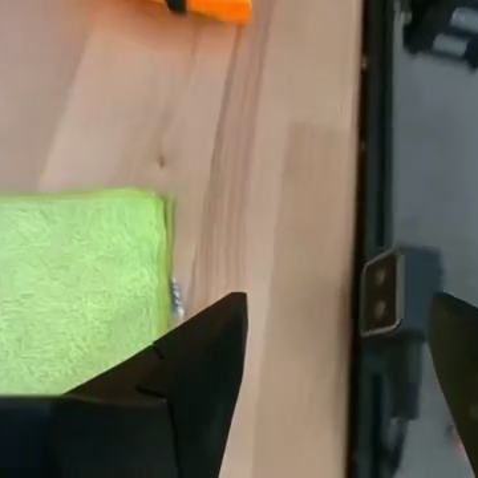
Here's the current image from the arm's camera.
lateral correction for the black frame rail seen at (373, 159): Right
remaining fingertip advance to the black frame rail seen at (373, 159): 0.209 meters
